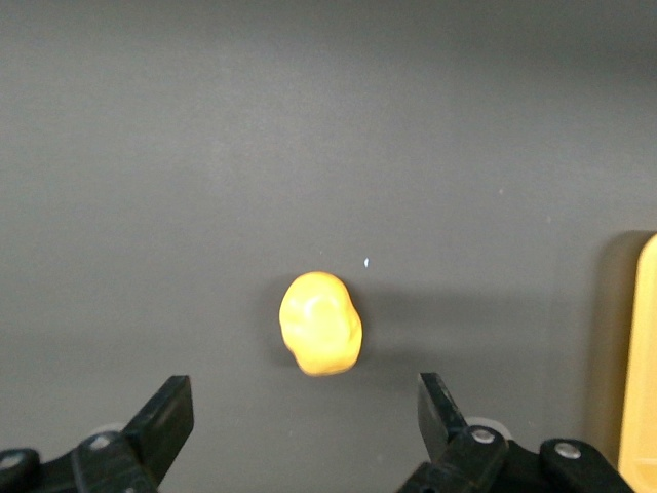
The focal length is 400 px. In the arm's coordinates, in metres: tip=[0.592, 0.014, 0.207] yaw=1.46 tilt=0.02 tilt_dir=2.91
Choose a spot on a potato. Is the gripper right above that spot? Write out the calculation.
Potato: pixel (320, 337)
Going straight down, the gripper lands at: (319, 313)
Gap right in the picture ≈ 0.001 m
Gap up in the picture ≈ -0.019 m
Picture right, in the arm's axes = (cos(yaw), sin(yaw)) = (cos(1.46), sin(1.46)) = (0.111, 0.994)
Picture up, in the arm's axes = (-sin(yaw), cos(yaw)) = (-0.994, 0.111)
Move = gap right × picture right + gap up × picture up = 0.001 × (0.111, 0.994) + (-0.019) × (-0.994, 0.111) = (0.019, -0.001) m
Target = tip + move = (0.592, 0.014) + (0.019, -0.001) = (0.611, 0.013) m
Length of the move = √(0.019² + (-0.001)²) = 0.019 m
Lined up (within 0.02 m)? 0.019 < 0.02, so yes
